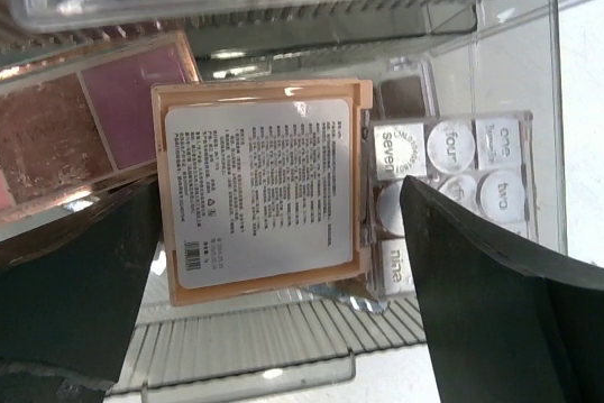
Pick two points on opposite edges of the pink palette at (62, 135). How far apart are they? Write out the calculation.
Physical size ≈ 4.1 cm
Opposite edges: (41, 72), (82, 195)
Size in the image = sqrt((82 - 41)^2 + (195 - 72)^2) = 130 px
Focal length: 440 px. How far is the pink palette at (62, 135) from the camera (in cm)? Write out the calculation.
Depth = focal length * physical size / size in the image = 440 * 4.1 / 130 = 13.9 cm
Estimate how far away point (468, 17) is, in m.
0.251
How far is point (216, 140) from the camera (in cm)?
13.2
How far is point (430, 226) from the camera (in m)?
0.119
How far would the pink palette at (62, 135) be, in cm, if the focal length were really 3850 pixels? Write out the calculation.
Depth = focal length * physical size / size in the image = 3850 * 4.1 / 130 = 121.4 cm
